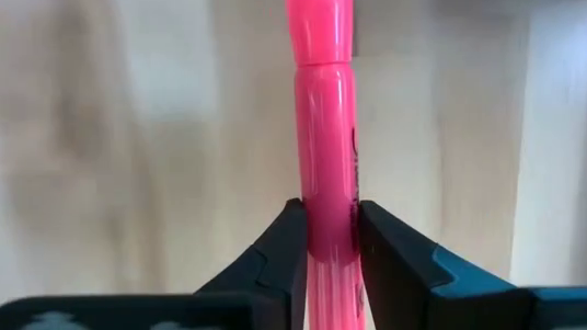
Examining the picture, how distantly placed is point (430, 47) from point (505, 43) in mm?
34

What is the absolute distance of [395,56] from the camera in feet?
0.516

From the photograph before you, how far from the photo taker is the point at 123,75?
0.148 metres

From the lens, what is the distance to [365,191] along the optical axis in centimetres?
17.0

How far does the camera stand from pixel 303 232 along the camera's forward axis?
82mm

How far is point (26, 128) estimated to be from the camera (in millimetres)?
149

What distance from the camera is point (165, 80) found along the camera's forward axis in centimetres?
15.0

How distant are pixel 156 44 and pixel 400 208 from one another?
133 millimetres

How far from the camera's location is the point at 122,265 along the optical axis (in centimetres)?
16.6

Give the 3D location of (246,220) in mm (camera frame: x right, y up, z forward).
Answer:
(-22, -26, 168)

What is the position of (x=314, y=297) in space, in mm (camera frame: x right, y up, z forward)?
(6, -39, 107)

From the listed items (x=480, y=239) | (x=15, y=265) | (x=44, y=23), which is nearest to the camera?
(x=44, y=23)

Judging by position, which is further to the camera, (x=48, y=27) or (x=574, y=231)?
(x=574, y=231)

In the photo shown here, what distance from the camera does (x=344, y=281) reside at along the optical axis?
10.4 cm

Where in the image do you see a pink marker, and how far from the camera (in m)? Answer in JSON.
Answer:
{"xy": [325, 128], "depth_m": 0.100}

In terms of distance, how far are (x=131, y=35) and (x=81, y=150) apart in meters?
0.053

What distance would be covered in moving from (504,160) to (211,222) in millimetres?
145

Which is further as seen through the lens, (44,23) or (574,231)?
(574,231)
